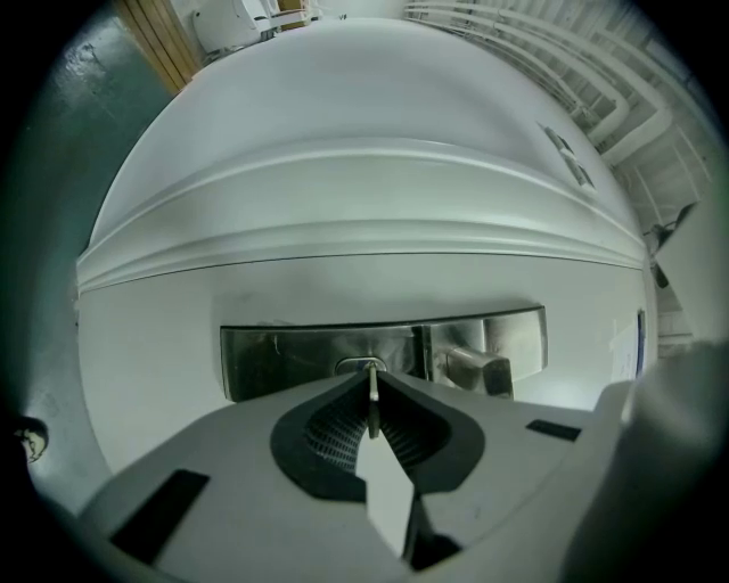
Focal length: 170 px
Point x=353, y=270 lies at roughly 14.1 centimetres from the camera.
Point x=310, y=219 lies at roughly 14.0 centimetres from the camera.
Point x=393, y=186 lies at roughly 13.7 centimetres from the camera.
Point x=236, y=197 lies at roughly 13.4 centimetres from the camera.
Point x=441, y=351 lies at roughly 12.0 centimetres from the camera.
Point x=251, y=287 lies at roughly 13.6 centimetres from the camera.
